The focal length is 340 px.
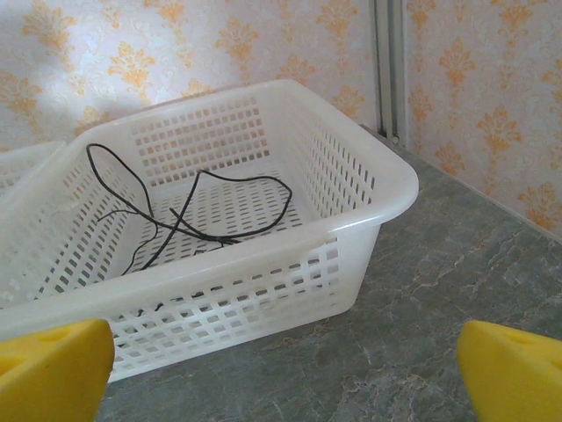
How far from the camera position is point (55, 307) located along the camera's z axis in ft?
0.47

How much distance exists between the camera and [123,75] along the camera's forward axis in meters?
0.44

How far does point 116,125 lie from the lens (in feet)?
1.39

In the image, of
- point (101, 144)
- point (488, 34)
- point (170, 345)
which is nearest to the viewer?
point (170, 345)

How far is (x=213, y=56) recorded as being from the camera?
46.1 cm

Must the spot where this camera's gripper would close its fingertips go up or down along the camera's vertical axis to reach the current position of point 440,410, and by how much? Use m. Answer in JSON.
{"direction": "down", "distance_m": 0.071}

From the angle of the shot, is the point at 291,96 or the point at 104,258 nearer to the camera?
the point at 104,258

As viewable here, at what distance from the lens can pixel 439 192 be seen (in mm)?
345

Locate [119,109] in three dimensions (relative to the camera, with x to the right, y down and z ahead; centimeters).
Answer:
(-22.3, -13.3, 46.1)

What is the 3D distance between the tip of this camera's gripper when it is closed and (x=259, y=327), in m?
0.13

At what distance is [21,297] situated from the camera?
0.697 ft

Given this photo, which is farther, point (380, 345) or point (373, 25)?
point (373, 25)

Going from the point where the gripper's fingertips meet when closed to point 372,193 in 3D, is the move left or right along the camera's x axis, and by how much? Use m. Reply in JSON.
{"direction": "right", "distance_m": 0.052}

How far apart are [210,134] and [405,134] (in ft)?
0.98

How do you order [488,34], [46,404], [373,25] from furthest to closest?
1. [373,25]
2. [488,34]
3. [46,404]

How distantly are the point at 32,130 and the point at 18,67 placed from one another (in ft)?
0.25

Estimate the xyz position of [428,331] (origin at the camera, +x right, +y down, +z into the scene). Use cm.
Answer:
(9.1, 7.9, 21.7)

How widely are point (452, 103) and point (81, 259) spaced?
1.424ft

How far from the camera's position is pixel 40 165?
0.32m

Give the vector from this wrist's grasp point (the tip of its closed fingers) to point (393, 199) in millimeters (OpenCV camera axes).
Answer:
(51, -39, 69)

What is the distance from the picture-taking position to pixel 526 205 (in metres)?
0.36

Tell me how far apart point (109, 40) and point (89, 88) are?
6.6 cm

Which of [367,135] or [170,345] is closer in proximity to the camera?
[170,345]

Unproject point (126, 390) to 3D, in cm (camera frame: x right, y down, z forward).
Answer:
(-10.3, 12.0, 22.3)

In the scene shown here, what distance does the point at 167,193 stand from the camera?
448mm

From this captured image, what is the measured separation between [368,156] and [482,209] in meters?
0.16

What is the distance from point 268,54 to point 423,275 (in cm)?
36.7
